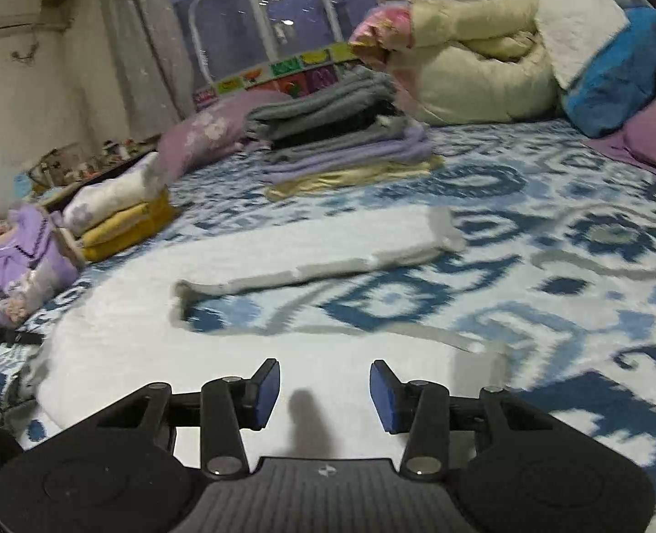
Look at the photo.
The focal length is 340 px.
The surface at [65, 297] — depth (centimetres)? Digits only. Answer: 44.2
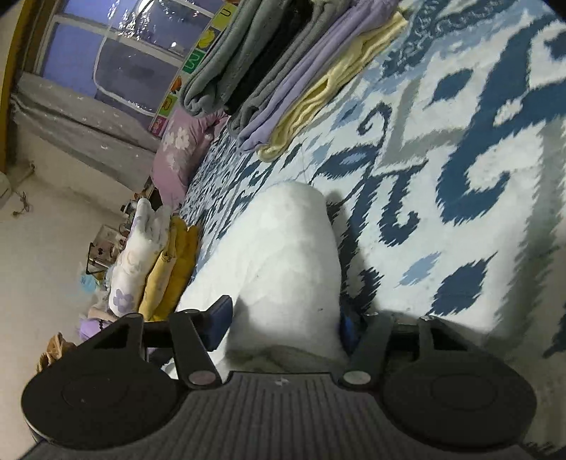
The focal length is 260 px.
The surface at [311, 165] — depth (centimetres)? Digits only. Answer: 24.6
